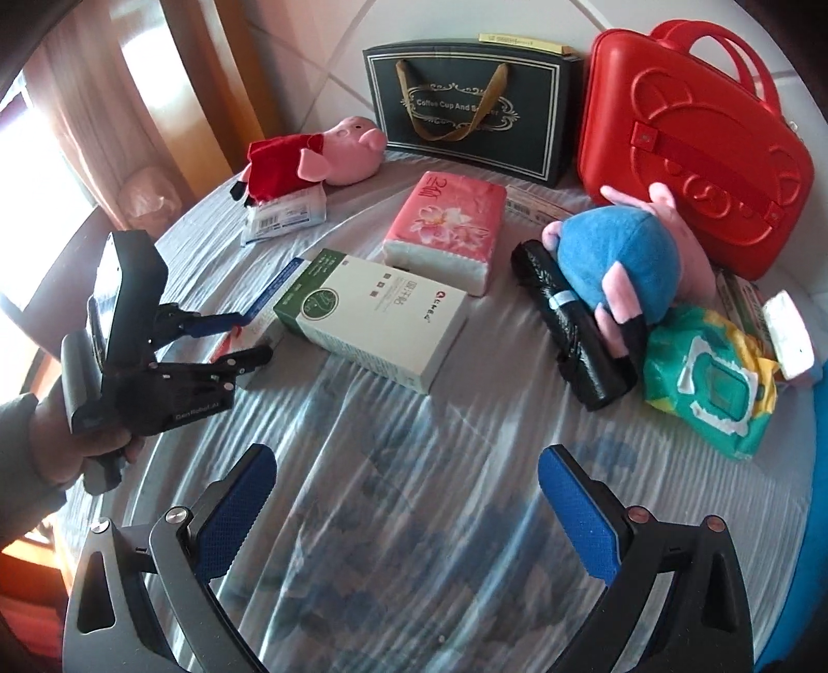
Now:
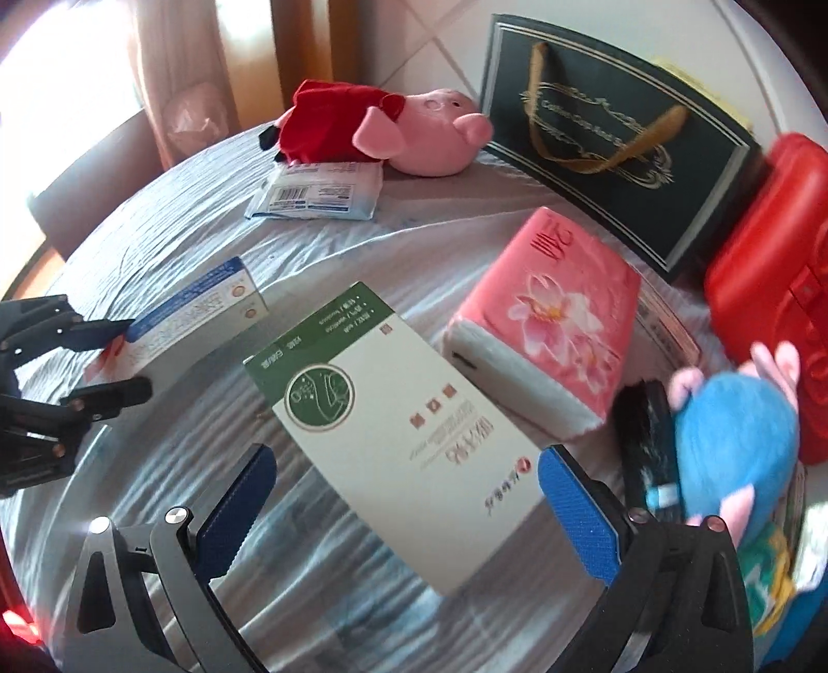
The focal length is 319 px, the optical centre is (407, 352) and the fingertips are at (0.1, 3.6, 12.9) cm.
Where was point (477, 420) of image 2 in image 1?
[407, 283]
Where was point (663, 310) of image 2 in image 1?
[540, 204]
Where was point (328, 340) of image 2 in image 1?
[316, 279]
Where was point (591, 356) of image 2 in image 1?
[465, 233]
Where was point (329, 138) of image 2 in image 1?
[281, 178]
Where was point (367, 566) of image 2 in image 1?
[378, 402]
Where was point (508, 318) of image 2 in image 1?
[410, 231]
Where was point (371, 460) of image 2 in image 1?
[355, 319]
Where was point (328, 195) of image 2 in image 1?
[293, 214]
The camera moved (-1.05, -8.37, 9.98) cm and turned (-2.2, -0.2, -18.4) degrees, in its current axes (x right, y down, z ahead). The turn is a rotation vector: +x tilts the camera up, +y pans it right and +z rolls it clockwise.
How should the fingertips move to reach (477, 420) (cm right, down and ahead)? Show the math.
Same point in image 1: (407, 283)
Lens distortion: small
With the camera's turn undone = (407, 283) rotated by (2.2, 0.2, 18.4) degrees = (432, 274)
Parallax in y = 274 − 420 = -146 px
Pixels from centre = 274 − 352 = -78 px
Depth = (focal length × move down − pixels from centre × move ahead) / parallax = (319 × (-8.37) − (-78) × 9.98) / (-146) = (-2670.03 − (-778.44)) / (-146) = -1891.59 / (-146) = 13.0 cm
Right of the camera ≈ 2.9 cm
Down from the camera ≈ 2.9 cm
Offset = (right, down, depth) − fingertips = (2.9, 2.9, 13.0) − (0.1, 3.6, 12.9) = (2.8, -0.7, 0.1) cm
Is that point where the fingertips would close? maybe
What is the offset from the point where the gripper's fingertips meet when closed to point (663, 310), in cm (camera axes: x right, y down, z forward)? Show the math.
Same point in image 1: (540, 204)
Lens distortion: too large to triangulate
Estimated depth ≈ 18.7 cm
Right of the camera ≈ 19.8 cm
Down from the camera ≈ -3.2 cm
Offset = (right, down, depth) − fingertips = (19.8, -3.2, 18.7) − (0.1, 3.6, 12.9) = (19.7, -6.8, 5.8) cm
Is that point where the fingertips would close? no
